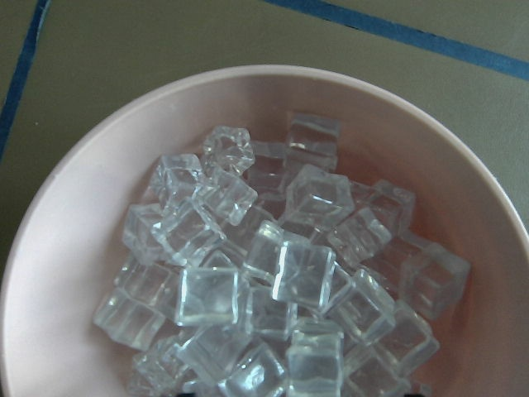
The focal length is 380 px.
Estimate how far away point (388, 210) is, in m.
0.183
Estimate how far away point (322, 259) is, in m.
0.168
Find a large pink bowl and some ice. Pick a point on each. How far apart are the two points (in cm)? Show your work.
Large pink bowl: at (67, 256), depth ≈ 16.9 cm
Ice: at (208, 289), depth ≈ 16.3 cm
Difference in the image plane ≈ 6.5 cm
Depth difference = 16.9 - 16.3 = 0.6 cm
Total distance = √(difference in the image plane² + depth difference²) = √(6.5² + 0.6²) = 6.5 cm
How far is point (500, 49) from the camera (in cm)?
22.7
